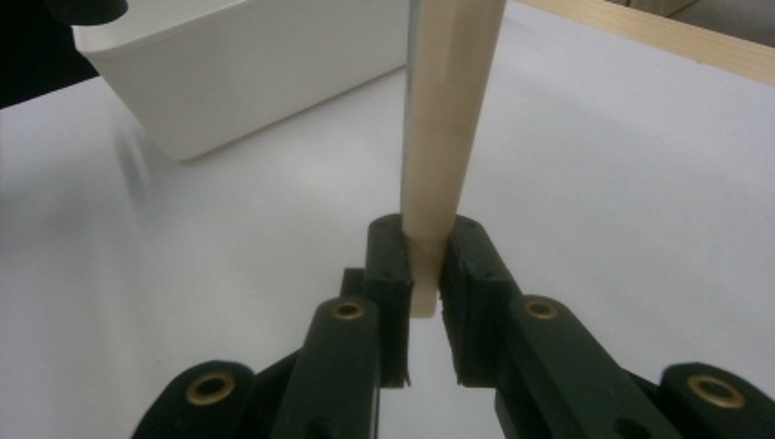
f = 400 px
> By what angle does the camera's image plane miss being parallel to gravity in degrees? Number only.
49
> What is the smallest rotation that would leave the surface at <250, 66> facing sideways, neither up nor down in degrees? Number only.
1
